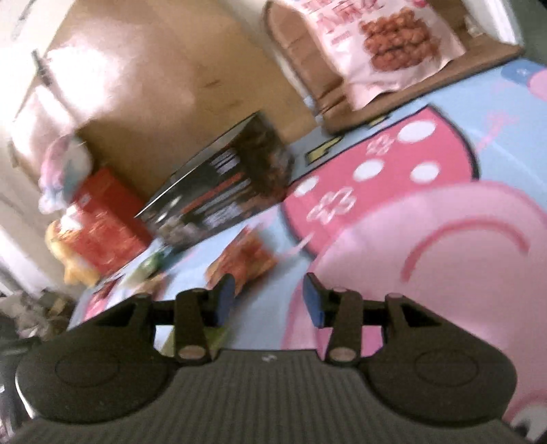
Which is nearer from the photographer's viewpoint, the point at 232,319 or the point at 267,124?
the point at 232,319

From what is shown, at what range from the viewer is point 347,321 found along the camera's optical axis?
0.234 ft

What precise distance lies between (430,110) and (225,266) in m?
0.256

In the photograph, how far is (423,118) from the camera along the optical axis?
0.204m

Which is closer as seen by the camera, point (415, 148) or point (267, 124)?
point (415, 148)

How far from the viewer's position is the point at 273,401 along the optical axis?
4.1 centimetres

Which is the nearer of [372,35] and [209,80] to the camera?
[372,35]

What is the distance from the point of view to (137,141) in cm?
45.6

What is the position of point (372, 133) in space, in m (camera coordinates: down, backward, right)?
(-0.092, -0.248, 0.114)

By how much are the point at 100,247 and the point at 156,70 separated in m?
0.393

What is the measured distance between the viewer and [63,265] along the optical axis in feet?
2.197

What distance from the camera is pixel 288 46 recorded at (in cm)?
33.5

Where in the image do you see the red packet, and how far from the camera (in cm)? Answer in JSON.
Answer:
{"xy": [242, 258], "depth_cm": 21.3}

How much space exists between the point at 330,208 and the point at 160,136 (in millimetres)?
387

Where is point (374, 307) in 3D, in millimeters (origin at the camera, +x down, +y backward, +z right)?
(33, -84, 40)

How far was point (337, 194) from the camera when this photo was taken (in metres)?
0.211

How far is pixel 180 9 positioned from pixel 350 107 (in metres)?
0.317

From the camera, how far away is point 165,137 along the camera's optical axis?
17.74 inches
